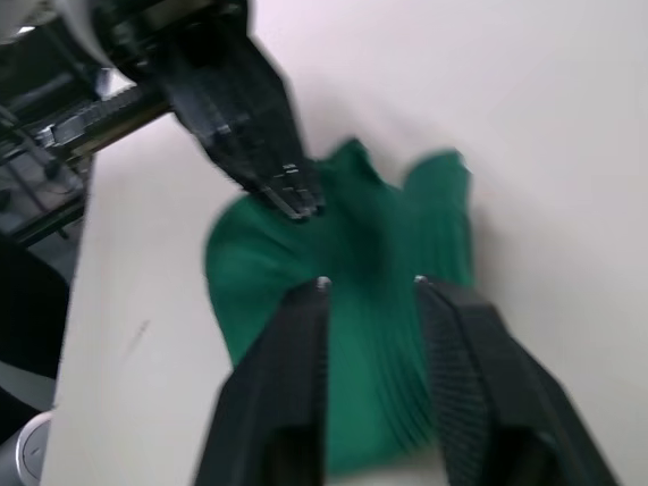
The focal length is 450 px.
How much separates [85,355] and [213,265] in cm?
8.7

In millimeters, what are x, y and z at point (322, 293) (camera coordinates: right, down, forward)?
(0, 10, 87)

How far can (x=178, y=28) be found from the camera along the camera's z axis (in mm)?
140

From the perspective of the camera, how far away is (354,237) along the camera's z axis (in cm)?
16.4

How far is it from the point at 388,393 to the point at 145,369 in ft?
0.384

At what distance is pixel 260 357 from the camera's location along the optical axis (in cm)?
7.0

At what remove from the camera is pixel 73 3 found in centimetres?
13.7

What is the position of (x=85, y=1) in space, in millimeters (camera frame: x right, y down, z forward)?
(-72, -72, 134)

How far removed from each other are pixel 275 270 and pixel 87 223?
175 millimetres

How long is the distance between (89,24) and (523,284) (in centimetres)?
16.3

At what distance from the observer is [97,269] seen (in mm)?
248

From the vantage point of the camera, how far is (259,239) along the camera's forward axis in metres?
0.174

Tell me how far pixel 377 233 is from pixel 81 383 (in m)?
0.148

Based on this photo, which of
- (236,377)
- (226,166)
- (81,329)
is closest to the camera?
(236,377)

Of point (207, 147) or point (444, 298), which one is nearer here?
point (444, 298)

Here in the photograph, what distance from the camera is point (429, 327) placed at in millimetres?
88

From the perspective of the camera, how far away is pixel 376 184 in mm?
175

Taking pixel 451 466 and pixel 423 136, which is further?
pixel 423 136

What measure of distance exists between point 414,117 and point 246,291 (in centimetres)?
12.7

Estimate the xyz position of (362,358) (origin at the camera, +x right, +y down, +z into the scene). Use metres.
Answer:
(0.012, 0.035, 0.134)

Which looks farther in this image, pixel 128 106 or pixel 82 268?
pixel 82 268

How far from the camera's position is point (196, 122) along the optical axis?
0.433ft

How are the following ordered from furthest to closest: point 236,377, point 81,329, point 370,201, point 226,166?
1. point 81,329
2. point 370,201
3. point 226,166
4. point 236,377
